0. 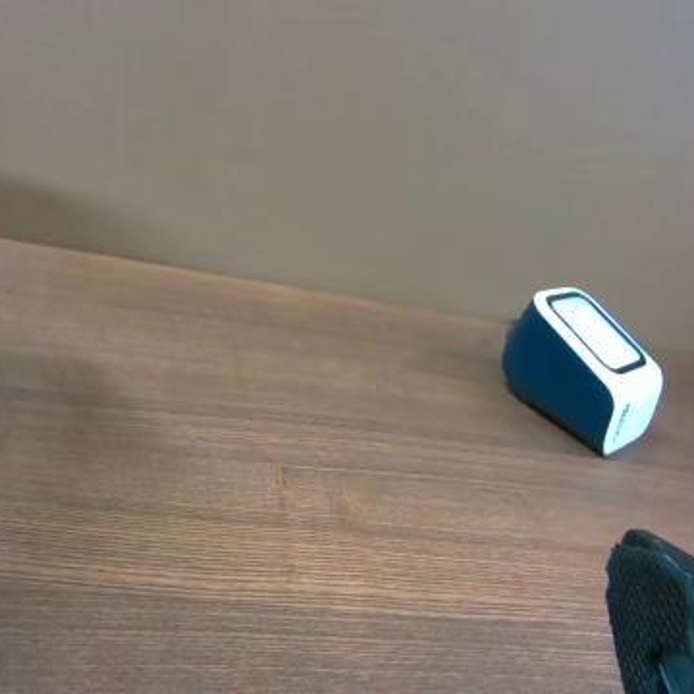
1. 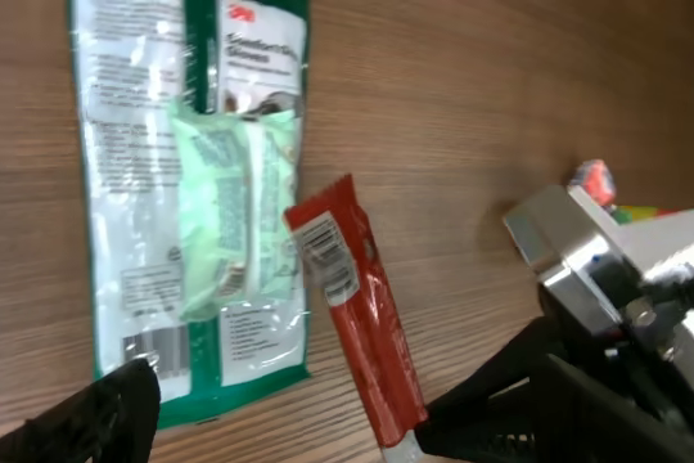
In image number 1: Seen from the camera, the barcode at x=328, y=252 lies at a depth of fifteen centimetres.
